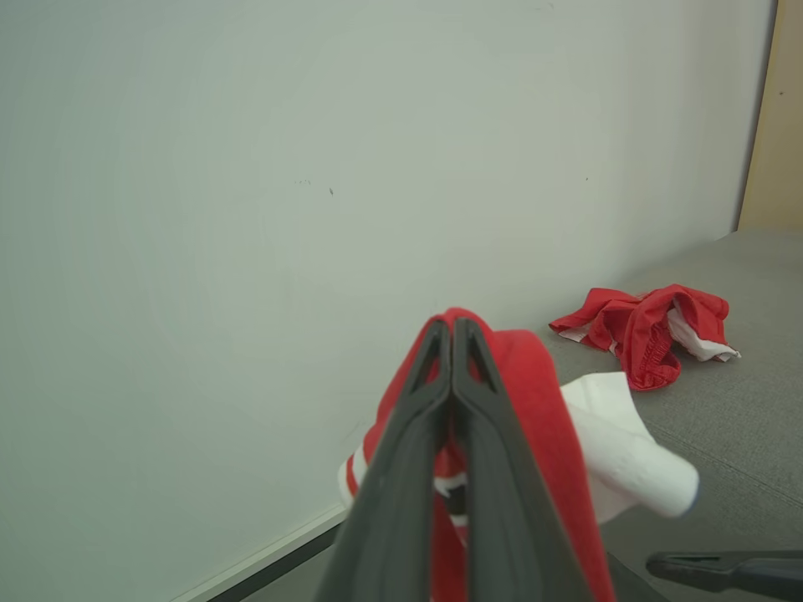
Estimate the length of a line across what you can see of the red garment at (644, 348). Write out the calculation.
Actual span ≈ 12.0 cm
Edge pixels: (642, 295), (647, 389)
Span in the image = √((647 − 642)² + (389 − 295)²) = 94 px
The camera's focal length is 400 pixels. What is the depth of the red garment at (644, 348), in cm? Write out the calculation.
Depth = focal length × actual span ÷ span in the image = 400 × 12.0 ÷ 94 = 51.1 cm
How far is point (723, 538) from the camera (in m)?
0.425
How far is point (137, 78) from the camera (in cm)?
38.6
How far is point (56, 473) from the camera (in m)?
0.430
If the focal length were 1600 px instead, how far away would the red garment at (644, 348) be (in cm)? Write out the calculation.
Depth = focal length × actual span ÷ span in the image = 1600 × 12.0 ÷ 94 = 204.3 cm
